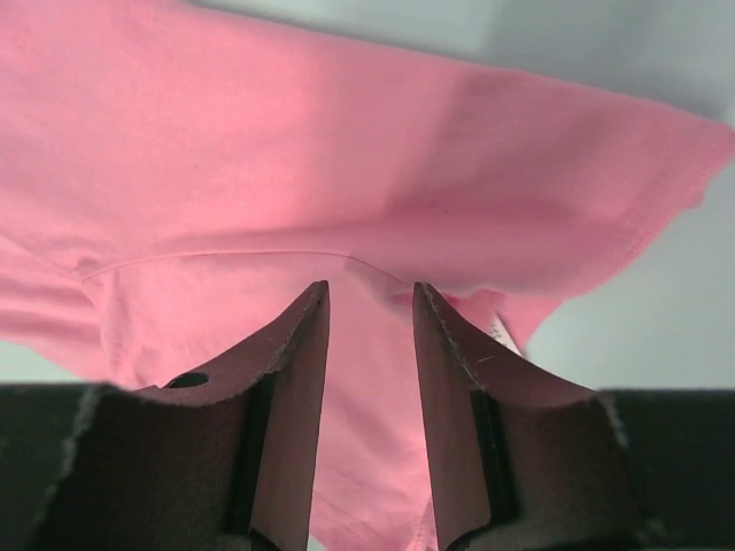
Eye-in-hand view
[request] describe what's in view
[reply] A pink garment, probably a T-shirt, lies loosely spread on a pale, plain surface, with some folds and visible seams. Two dark gripper fingers reach in from the bottom of the frame, over the fabric.
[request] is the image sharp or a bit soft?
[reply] A bit soft
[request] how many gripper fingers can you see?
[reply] Two
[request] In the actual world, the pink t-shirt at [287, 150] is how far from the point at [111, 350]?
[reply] About 0.147 m
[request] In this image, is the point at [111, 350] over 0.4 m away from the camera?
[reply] No
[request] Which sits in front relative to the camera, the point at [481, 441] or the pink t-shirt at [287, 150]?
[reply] The point at [481, 441]
